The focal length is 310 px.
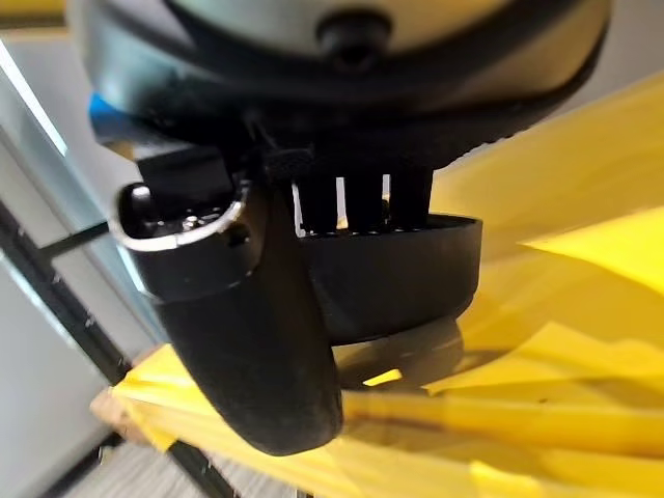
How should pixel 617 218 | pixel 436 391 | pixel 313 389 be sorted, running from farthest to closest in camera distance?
1. pixel 617 218
2. pixel 436 391
3. pixel 313 389

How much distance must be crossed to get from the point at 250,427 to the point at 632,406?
0.097 m

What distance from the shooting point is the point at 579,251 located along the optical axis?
140mm

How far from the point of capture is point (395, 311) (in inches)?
3.27

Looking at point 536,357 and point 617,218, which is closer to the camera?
point 536,357

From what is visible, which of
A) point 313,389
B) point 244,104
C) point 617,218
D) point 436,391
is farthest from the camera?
point 617,218

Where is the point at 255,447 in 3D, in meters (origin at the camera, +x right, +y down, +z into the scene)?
(-0.020, 0.048, 0.079)

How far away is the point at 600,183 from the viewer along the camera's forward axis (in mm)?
187

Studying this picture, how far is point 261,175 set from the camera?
0.058 m

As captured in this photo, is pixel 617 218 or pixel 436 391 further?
pixel 617 218

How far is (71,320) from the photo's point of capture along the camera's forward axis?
0.579 m

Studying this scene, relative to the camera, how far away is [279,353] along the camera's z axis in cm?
6.4

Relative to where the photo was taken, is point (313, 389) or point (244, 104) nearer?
point (244, 104)

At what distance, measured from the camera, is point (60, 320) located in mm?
564

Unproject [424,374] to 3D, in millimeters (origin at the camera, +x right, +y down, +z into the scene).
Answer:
(33, 42, 113)

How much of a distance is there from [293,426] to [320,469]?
77 millimetres

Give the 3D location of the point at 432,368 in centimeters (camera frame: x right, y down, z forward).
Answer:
(3.6, 4.0, 11.4)

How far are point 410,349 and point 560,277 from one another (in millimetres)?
76

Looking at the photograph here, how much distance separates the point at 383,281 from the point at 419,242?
1.6 cm

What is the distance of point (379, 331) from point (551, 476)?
0.051m

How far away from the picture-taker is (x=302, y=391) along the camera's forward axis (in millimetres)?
70

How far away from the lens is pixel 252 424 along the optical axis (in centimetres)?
7.3
